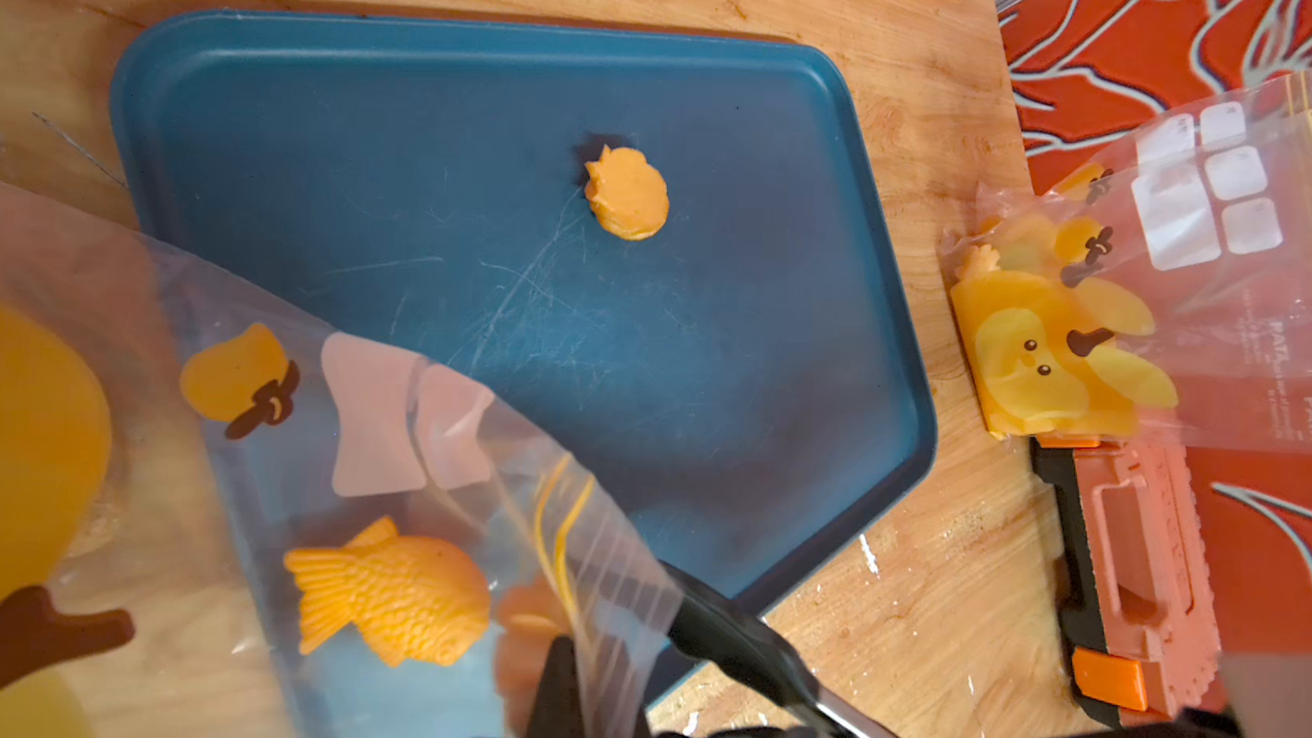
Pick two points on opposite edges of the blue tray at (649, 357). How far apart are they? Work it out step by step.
Physical span ≈ 42.1 cm
Edges: (276, 12), (936, 429)
Span in pixels = √((936 - 276)² + (429 - 12)²) = 781 px
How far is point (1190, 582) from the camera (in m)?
0.46
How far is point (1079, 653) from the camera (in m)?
0.43
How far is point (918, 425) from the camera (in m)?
0.37
